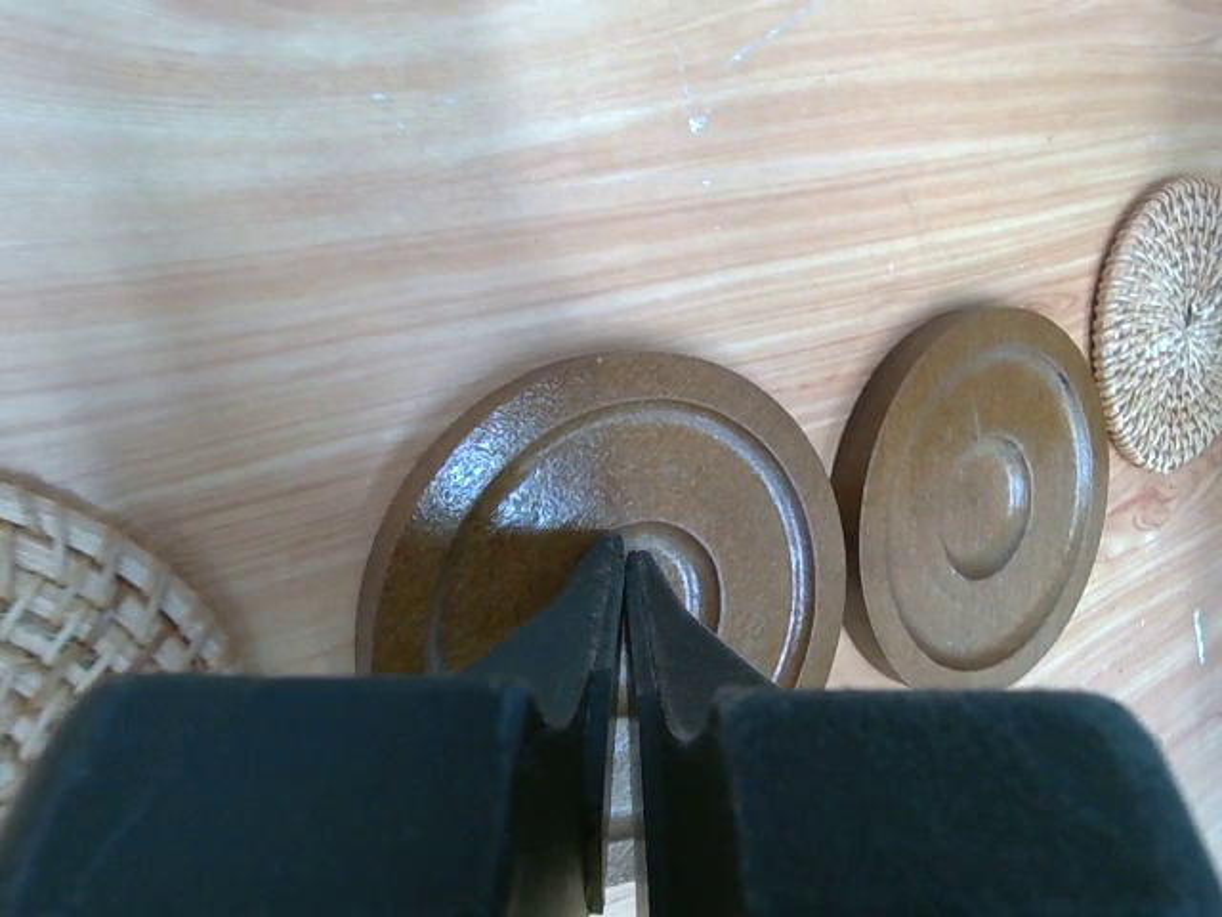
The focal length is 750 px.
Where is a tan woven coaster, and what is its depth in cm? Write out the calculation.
Position in the image: (1161, 325)
Opposite edges: (1156, 184), (1156, 472)
Size in the image = 472 − 184 = 288 px
True size ≈ 9.7 cm
Distance from the camera = focal length × true size ÷ size in the image = 750 × 9.7 ÷ 288 = 25.3 cm
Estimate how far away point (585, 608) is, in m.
0.103
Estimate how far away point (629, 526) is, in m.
0.147
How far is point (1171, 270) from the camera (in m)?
0.246
